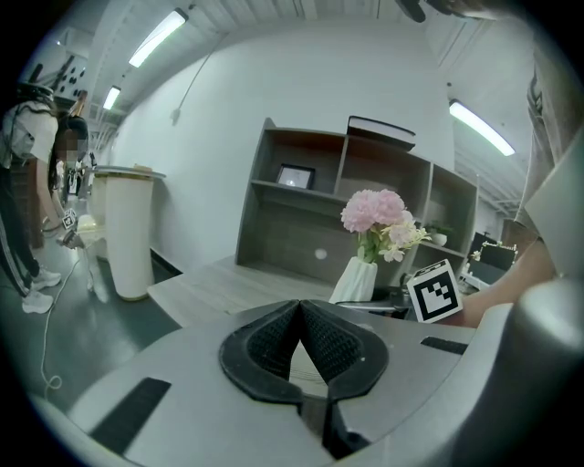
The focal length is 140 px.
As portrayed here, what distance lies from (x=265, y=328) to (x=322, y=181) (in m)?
0.559

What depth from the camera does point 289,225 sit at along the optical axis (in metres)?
0.594

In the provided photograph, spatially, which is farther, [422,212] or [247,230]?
[247,230]

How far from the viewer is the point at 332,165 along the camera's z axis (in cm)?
52.2

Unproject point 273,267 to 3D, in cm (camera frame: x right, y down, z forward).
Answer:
(-9.5, 15.6, 61.2)

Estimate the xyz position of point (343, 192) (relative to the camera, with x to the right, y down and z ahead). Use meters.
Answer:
(0.201, -0.166, 0.531)

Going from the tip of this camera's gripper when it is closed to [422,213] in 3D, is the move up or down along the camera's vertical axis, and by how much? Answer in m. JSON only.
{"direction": "up", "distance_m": 0.117}

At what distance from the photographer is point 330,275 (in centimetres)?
58.5

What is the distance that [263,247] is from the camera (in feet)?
2.081

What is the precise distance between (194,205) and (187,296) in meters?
0.679

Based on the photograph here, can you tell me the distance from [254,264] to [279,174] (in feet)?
1.351

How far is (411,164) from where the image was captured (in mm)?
380

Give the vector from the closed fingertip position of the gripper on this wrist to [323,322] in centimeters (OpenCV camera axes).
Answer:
(1.0, 0.2, -3.4)

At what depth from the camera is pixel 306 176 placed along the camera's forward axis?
54.1 centimetres

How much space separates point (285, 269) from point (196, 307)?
40.2 centimetres

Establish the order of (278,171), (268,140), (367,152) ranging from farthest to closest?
(278,171) → (268,140) → (367,152)

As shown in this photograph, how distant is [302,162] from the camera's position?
0.549m

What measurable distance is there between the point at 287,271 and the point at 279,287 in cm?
14.6

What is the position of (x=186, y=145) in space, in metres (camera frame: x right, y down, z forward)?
(-0.773, -0.634, 0.740)

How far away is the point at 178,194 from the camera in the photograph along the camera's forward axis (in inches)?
31.45

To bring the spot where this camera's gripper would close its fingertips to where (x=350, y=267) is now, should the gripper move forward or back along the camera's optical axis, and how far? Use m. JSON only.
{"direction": "forward", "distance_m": 0.117}

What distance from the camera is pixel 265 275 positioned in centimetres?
52.8

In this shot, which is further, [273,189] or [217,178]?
[217,178]

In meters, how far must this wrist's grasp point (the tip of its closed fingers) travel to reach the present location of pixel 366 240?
0.150

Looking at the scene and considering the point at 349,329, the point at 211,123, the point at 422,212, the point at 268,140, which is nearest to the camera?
the point at 349,329

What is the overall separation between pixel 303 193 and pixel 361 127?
0.287 m

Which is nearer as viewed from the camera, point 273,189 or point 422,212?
point 422,212
